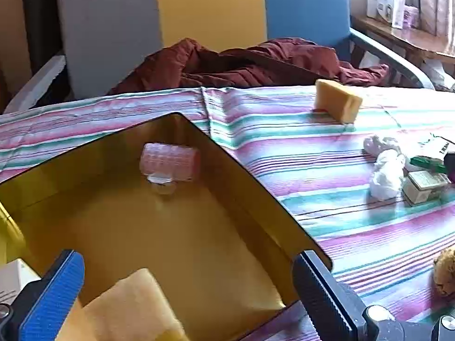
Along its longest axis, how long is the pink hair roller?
about 7.0cm
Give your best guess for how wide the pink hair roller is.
about 4.3cm
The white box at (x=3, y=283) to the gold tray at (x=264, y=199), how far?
about 24.7cm
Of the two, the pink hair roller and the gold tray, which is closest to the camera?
the gold tray
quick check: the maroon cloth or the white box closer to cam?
the white box
